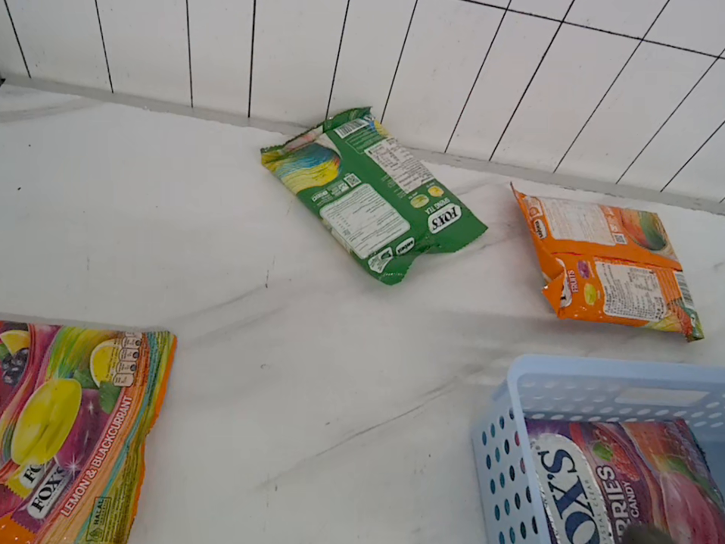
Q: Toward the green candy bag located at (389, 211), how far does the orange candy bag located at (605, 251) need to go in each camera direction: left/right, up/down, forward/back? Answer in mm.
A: 197 mm left; 32 mm up; 19 mm back.
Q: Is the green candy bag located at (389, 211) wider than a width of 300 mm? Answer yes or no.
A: No.
